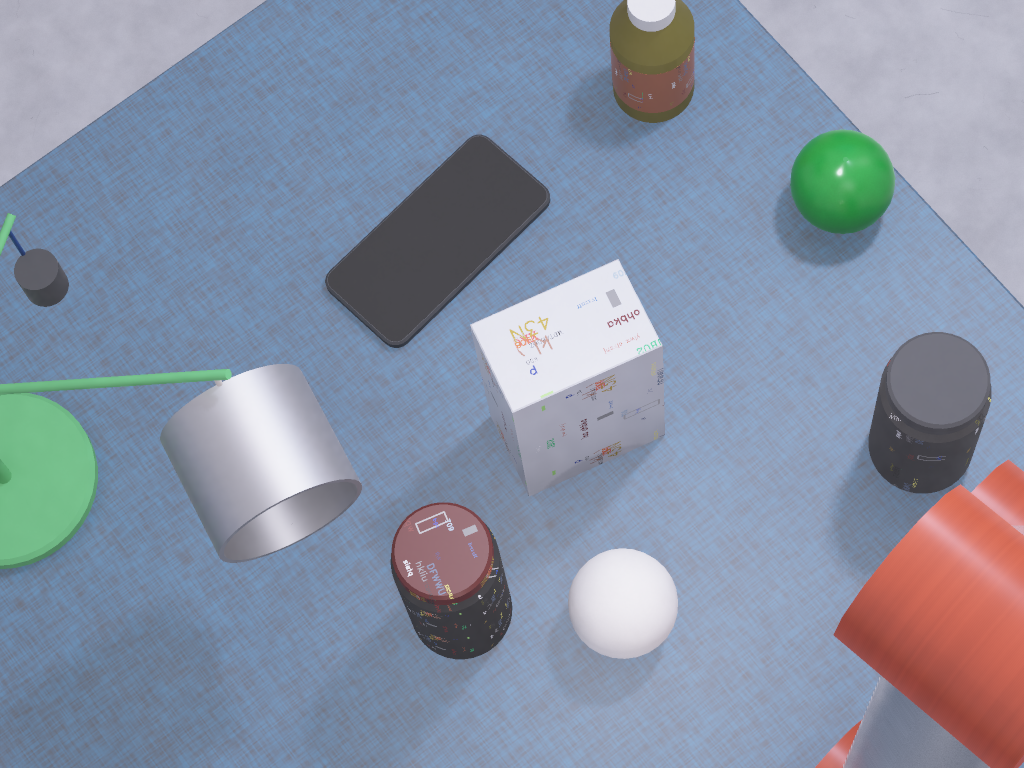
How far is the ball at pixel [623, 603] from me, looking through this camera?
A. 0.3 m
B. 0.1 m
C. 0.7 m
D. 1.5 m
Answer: D. 1.5 m
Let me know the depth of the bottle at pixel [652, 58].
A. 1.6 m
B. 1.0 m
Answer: A. 1.6 m
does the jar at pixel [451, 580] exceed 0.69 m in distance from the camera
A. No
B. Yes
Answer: B. Yes
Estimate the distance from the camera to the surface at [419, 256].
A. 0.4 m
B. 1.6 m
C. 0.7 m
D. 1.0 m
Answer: B. 1.6 m
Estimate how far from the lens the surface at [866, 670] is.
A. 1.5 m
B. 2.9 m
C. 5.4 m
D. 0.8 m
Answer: A. 1.5 m
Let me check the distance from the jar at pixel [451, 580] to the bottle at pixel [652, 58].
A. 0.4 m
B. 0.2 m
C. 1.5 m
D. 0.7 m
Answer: A. 0.4 m
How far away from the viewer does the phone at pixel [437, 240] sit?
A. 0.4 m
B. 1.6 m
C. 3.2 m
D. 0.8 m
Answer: B. 1.6 m
